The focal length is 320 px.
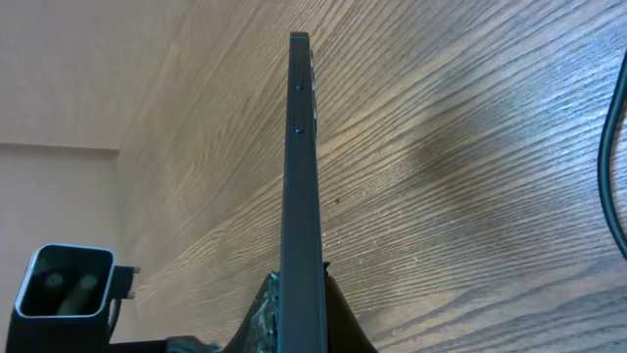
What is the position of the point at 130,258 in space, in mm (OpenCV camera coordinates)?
(-466, 215, 817)

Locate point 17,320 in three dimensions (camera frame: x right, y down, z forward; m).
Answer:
(-0.166, 0.082, 0.179)

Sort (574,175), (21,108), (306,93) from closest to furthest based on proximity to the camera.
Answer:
(306,93) → (574,175) → (21,108)

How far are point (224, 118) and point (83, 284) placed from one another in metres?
0.302

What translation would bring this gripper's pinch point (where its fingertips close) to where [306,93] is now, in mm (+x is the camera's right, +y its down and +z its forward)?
(-1, -59, 0)

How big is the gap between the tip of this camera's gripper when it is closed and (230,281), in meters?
0.394

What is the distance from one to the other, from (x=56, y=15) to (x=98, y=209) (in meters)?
0.518

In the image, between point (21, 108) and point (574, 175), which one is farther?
point (21, 108)

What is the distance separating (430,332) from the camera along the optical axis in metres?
0.241

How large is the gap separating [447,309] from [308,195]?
21.5 cm

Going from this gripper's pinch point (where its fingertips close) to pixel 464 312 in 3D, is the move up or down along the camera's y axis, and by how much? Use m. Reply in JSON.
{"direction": "down", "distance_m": 0.062}

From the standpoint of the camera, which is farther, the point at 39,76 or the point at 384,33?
the point at 39,76

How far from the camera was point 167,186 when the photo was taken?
0.624 meters

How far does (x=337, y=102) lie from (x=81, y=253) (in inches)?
9.26

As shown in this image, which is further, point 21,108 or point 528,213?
point 21,108

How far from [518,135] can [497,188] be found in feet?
0.118

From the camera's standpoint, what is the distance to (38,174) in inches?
31.57

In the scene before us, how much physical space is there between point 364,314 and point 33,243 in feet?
2.708

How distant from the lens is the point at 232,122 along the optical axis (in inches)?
17.51

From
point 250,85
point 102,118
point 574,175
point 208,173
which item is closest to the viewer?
point 574,175

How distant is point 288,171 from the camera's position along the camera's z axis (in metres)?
0.073

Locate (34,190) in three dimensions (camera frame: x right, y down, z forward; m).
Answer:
(-0.684, 0.038, 0.780)

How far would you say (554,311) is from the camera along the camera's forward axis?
0.187 meters

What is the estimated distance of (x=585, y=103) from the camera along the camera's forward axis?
17.6 cm

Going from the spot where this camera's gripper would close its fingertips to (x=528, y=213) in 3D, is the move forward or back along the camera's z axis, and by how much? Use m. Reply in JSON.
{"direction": "forward", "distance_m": 0.101}

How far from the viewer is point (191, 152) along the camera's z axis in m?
0.544

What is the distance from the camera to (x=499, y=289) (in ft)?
0.681
